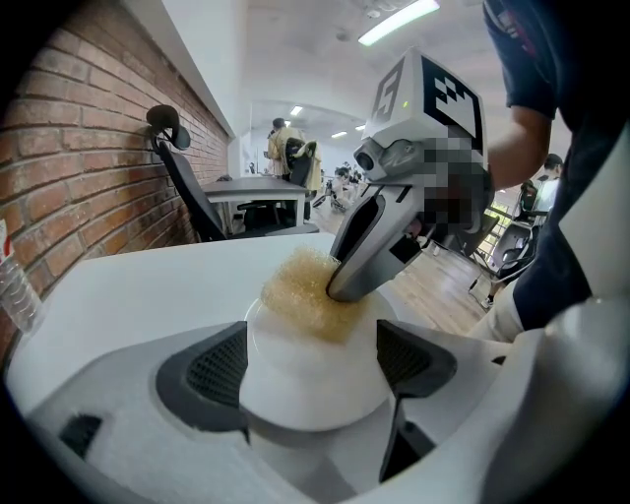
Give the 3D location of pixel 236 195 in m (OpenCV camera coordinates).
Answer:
(-0.499, -0.359, 0.844)

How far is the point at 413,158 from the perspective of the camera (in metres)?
0.093

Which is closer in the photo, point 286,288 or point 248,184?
point 286,288

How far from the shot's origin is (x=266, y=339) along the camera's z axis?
0.105m

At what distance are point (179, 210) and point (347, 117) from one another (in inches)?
142.89

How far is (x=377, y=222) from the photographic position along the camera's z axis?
115mm

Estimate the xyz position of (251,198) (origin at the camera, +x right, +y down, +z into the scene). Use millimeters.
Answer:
(-416, -349, 892)

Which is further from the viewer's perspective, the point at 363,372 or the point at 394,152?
the point at 394,152

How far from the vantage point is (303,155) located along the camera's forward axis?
1.254m

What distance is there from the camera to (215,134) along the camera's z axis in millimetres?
1203

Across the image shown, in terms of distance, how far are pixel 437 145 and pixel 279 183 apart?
1327 mm

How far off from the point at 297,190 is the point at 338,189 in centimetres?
280.0

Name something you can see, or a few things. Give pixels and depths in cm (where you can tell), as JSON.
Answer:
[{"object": "straw-yellow sponge", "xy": [297, 296], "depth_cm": 12.6}, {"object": "white plate", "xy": [307, 399]}]

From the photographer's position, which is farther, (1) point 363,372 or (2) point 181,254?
(2) point 181,254

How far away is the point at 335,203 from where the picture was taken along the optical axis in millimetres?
3514

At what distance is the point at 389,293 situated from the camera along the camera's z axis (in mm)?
166

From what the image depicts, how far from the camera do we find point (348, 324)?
133 mm

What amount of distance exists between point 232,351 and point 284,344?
0.209ft
